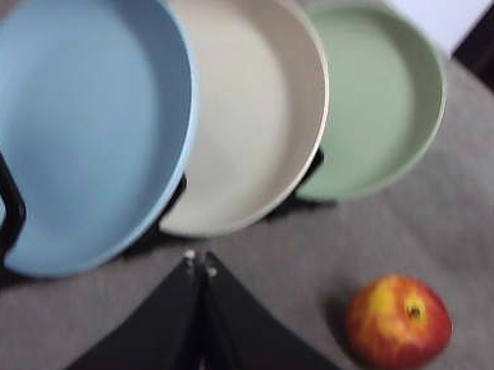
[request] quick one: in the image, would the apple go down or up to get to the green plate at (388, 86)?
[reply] up
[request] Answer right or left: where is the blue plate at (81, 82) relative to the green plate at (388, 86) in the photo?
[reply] left
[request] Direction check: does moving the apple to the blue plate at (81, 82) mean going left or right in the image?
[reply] left
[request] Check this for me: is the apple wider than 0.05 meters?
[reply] yes
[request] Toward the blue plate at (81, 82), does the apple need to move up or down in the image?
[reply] up
